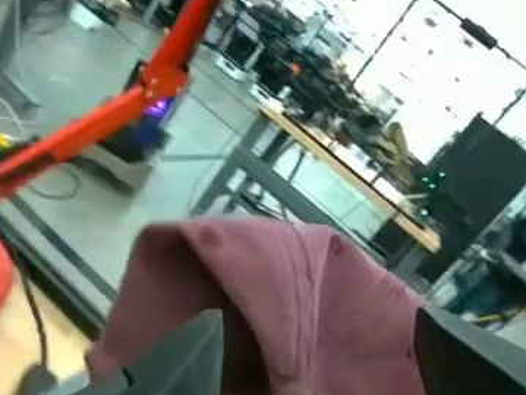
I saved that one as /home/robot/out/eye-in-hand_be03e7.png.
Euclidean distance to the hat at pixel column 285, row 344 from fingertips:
7.3 cm
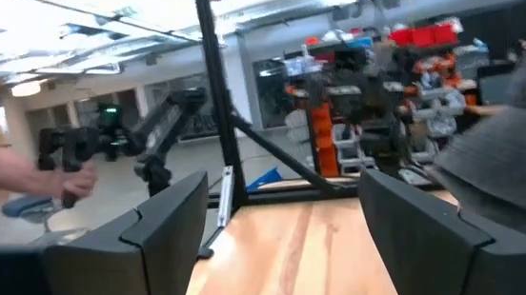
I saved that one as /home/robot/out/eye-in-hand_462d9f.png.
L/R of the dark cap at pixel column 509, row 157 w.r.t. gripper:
right
